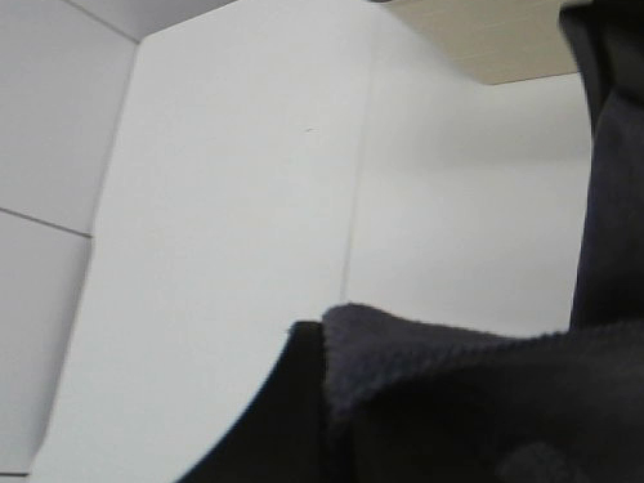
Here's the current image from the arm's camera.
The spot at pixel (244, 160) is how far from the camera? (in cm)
About 93.0 cm.
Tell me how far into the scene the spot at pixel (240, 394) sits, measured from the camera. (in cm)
80.8 cm from the camera.
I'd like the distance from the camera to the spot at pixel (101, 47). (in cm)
Its depth is about 120.1 cm.
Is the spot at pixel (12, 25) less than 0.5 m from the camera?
Nope
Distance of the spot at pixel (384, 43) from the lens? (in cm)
Maybe 80.4 cm.
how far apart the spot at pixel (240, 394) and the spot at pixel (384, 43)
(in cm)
Approximately 48.1 cm.
